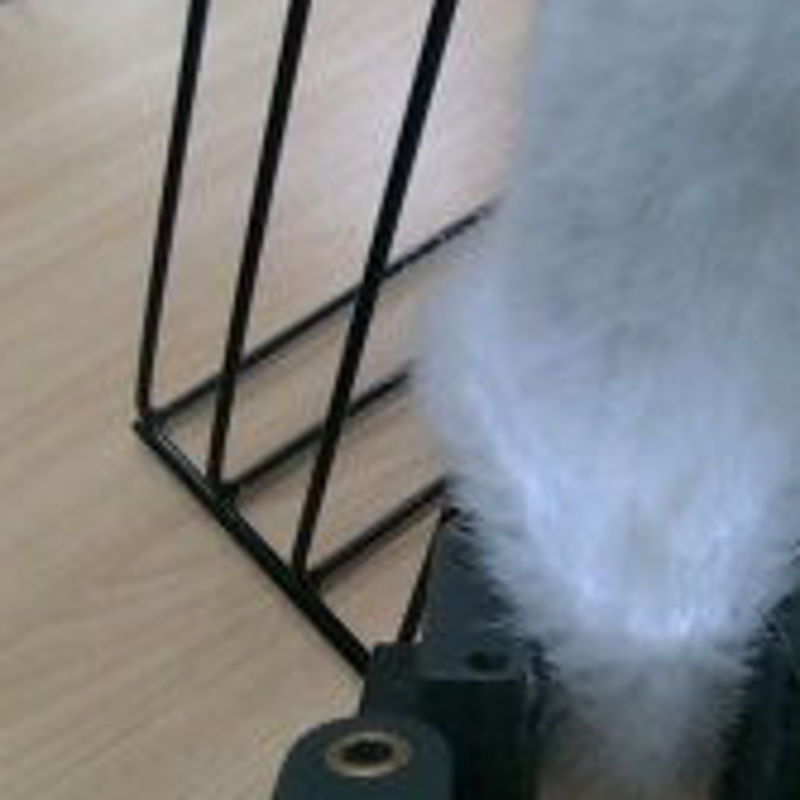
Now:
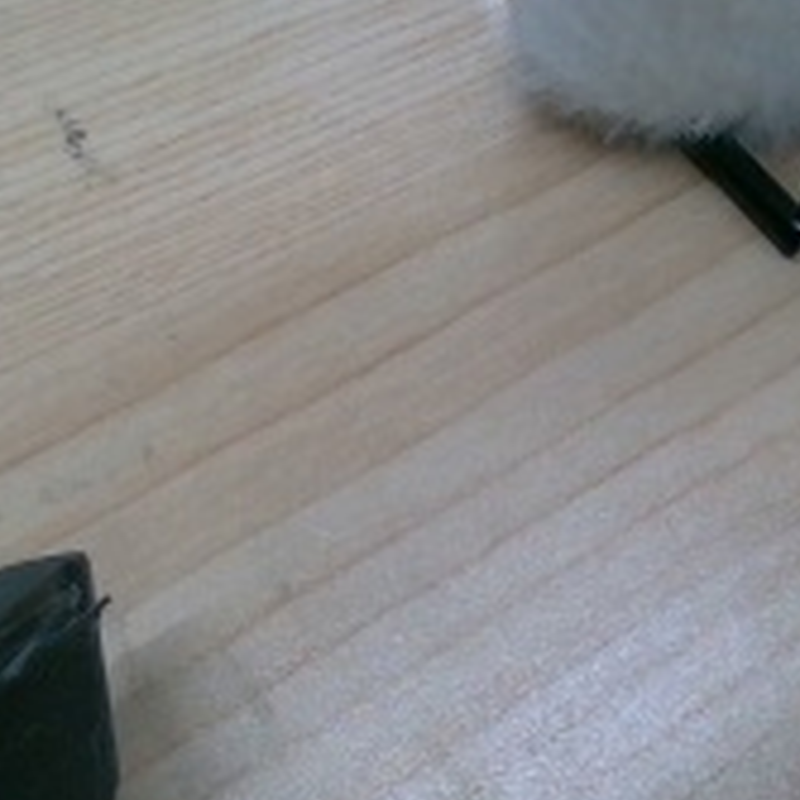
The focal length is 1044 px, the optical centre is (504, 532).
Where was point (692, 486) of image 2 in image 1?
out of view
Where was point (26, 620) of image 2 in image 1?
on the gripper
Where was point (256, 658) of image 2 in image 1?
out of view
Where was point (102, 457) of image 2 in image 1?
out of view
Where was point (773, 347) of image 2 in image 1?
out of view
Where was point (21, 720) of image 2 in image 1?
on the gripper
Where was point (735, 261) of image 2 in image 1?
out of view
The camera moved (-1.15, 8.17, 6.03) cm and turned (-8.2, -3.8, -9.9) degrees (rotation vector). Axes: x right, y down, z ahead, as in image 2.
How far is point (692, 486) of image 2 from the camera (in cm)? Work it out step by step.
Match in image 1: out of view, so can't triangulate
Estimated depth ≈ 11.1 cm
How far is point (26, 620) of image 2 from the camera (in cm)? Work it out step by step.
Match in image 1: it moves with the camera, so can't triangulate
Estimated depth ≈ 7.5 cm
